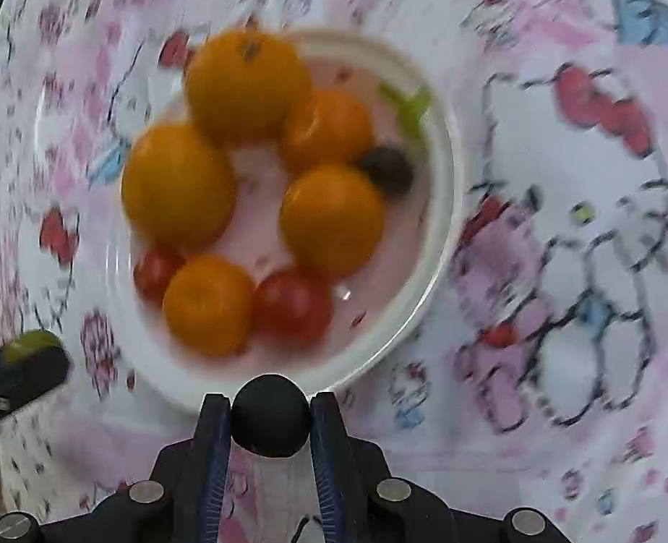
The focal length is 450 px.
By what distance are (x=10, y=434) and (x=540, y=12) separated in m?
0.411

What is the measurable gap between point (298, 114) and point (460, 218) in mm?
83

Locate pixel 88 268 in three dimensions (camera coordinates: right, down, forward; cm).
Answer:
(-15.5, -0.3, 25.3)

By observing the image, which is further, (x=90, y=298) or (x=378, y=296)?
(x=90, y=298)

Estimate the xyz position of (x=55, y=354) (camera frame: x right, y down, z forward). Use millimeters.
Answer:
(-117, 35, 160)

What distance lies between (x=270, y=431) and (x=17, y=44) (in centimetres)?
46.5

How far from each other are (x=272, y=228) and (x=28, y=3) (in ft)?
1.300

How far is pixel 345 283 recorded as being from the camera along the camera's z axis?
0.619 feet

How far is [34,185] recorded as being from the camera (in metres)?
0.277

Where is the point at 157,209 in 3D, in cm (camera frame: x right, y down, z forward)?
(-8.2, -3.0, 19.6)

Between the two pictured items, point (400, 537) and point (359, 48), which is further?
point (359, 48)

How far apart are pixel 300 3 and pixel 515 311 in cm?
20.9

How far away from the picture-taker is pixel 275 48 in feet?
0.613

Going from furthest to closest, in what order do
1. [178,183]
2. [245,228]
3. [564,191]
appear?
[245,228], [178,183], [564,191]

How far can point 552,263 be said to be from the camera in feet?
0.468

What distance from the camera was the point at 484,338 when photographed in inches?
6.02

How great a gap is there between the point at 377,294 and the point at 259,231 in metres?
0.075

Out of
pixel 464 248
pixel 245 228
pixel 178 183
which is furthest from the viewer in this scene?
pixel 245 228

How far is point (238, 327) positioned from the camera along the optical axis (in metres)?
0.187

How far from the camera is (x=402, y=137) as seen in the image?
189 millimetres

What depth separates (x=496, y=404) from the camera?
147 millimetres

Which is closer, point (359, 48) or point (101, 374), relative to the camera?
point (359, 48)

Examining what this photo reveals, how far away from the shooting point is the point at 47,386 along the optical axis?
154mm
